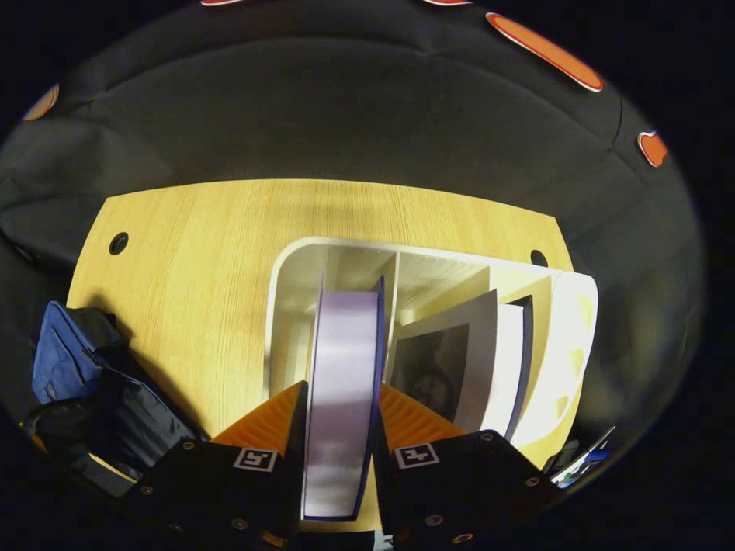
Need depth of the surface at (178,382) from the camera. Give it in metres. Format: JSON

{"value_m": 0.248}

What's the distance from my viewpoint to the surface at (469,345) (metres)? Format: JSON

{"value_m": 0.139}

Looking at this photo, is the surface at (239,218) or the surface at (402,271) farther from where the picture was taken? Format: JSON

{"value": "surface at (239,218)"}

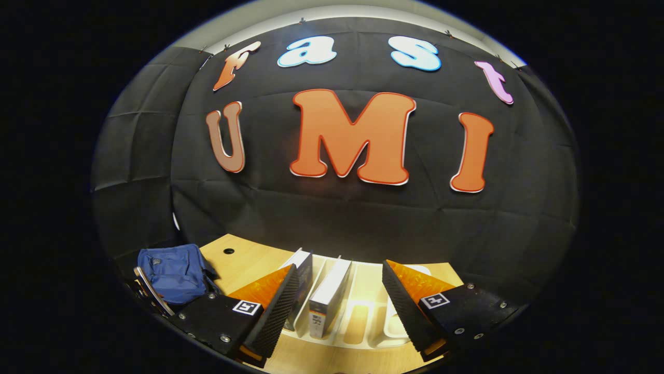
Need depth of the surface at (336,138) from the camera. Give it in metres. Format: JSON

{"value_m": 0.444}

What's the distance from my viewpoint to the surface at (306,243) (metres)? Format: JSON

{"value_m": 0.625}

Looking at this photo, is the surface at (266,307) or the surface at (475,187) farther from where the picture was taken? Format: JSON

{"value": "surface at (475,187)"}

